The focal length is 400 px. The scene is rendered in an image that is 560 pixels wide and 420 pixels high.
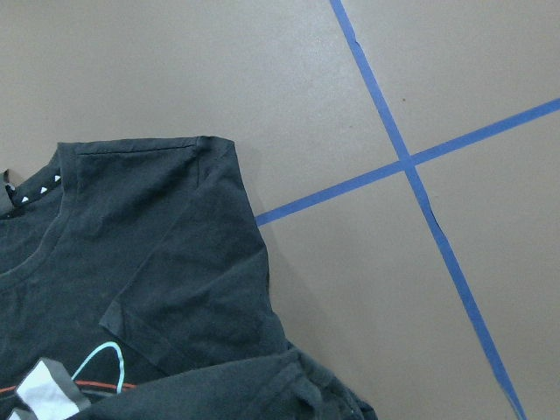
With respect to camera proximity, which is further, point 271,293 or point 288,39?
point 288,39

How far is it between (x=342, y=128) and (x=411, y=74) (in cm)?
7.9

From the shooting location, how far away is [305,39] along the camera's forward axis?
385 mm

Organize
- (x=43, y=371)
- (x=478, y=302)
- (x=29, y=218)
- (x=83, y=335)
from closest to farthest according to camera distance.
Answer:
(x=43, y=371) < (x=478, y=302) < (x=83, y=335) < (x=29, y=218)

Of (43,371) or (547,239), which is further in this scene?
(547,239)

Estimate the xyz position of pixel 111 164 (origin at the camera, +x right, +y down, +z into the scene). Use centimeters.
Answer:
(-15.8, -4.1, 37.7)

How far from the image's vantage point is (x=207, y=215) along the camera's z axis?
356mm

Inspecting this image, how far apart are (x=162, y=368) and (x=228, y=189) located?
161mm

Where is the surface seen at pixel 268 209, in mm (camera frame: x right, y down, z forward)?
(-11, 1, 358)

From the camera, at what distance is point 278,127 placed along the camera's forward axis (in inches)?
14.62

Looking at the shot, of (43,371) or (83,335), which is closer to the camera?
(43,371)

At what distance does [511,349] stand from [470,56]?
25.1 centimetres

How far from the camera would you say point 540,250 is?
0.325m

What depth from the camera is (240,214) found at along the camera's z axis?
13.95 inches

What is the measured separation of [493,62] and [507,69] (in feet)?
0.042

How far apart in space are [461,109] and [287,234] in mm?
187

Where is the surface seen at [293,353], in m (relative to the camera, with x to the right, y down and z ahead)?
(0.009, 0.100, 0.277)

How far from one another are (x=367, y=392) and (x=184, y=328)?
6.18 inches

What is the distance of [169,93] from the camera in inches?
15.42

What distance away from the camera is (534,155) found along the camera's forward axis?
0.340m

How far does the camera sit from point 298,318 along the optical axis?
1.107 feet

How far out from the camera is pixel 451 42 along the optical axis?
367 millimetres

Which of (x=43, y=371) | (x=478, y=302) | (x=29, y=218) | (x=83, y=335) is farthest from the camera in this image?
(x=29, y=218)
